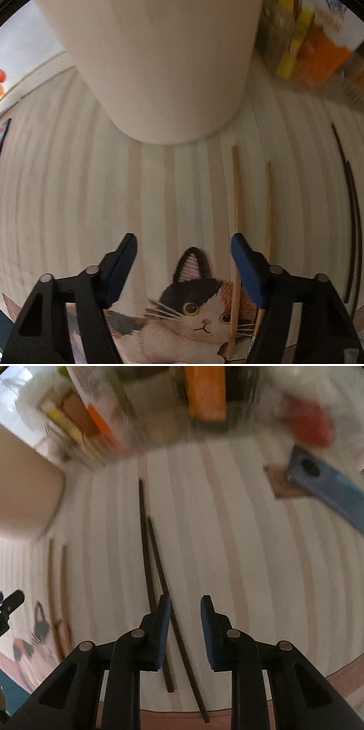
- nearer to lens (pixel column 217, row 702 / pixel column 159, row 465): pixel column 217, row 702
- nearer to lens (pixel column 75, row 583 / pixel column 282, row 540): pixel column 282, row 540
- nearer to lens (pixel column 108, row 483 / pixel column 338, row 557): pixel column 338, row 557
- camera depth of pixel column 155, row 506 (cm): 20
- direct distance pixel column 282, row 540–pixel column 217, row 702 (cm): 21
